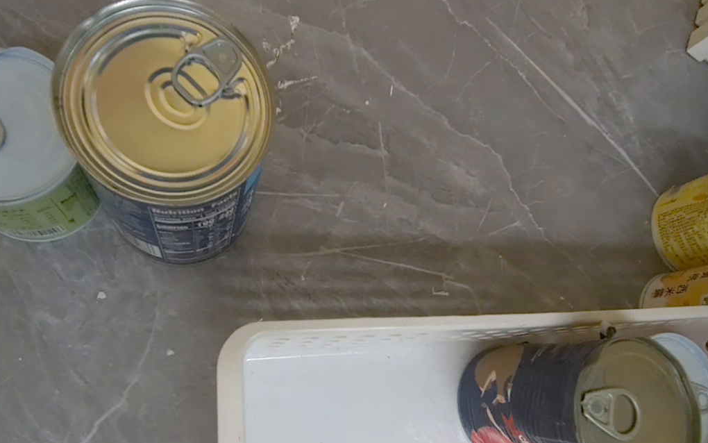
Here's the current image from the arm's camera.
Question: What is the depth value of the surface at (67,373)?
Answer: About 24.3 centimetres from the camera.

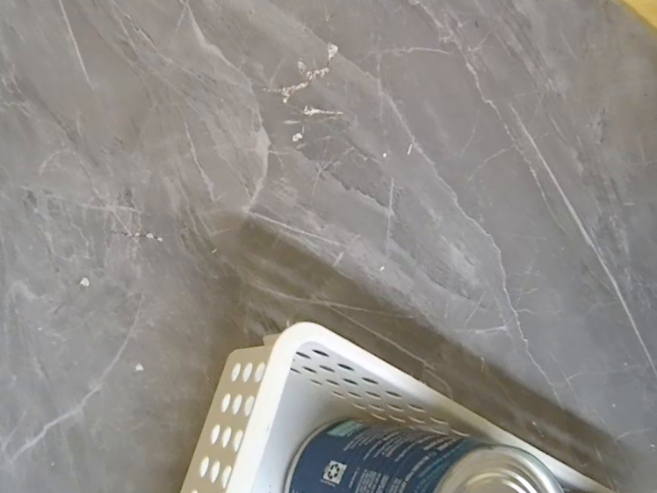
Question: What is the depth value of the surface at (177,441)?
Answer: About 30.2 centimetres from the camera.

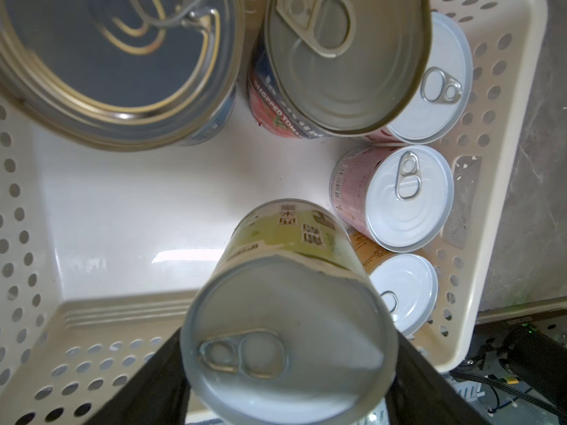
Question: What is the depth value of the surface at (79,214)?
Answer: About 18.3 centimetres from the camera.

